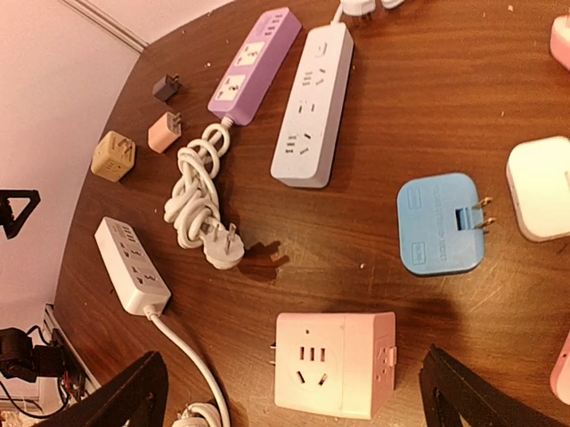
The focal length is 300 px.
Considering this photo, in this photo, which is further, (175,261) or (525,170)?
(175,261)

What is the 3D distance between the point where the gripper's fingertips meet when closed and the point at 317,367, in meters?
0.066

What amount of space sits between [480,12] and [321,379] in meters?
0.343

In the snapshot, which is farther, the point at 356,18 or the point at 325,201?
the point at 356,18

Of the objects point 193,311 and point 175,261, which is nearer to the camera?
point 193,311

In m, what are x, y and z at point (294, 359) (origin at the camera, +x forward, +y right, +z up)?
(0.157, 0.003, -0.084)

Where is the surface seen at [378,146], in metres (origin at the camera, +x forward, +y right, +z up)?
(0.235, 0.072, 0.053)

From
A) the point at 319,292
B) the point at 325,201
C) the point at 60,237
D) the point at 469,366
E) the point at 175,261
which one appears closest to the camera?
the point at 469,366

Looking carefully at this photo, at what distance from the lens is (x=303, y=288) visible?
9.18 inches

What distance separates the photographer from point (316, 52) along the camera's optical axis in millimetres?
265

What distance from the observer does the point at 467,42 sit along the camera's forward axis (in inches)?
8.41

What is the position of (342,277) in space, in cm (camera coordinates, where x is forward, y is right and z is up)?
(21.9, 4.0, -4.9)

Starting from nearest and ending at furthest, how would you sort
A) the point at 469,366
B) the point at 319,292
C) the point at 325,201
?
the point at 469,366 < the point at 319,292 < the point at 325,201

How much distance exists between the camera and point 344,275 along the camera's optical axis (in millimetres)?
220

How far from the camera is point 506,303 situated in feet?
0.503

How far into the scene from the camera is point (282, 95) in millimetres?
311

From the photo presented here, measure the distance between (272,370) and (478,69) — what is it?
30.7 cm

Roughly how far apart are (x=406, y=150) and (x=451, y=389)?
186mm

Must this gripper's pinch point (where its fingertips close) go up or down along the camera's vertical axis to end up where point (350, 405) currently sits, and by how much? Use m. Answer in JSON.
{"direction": "down", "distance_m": 0.046}

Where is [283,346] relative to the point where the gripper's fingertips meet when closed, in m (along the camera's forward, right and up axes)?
(0.071, -0.005, -0.023)

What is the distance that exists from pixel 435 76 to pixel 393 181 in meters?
0.106

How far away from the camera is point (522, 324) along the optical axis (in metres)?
0.143

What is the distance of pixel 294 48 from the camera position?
1.072ft

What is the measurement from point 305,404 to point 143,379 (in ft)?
0.343

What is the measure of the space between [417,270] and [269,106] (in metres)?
0.231

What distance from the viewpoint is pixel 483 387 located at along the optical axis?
0.207ft

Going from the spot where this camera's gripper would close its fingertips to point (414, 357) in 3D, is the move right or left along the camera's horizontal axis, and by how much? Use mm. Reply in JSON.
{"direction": "right", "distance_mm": 82}
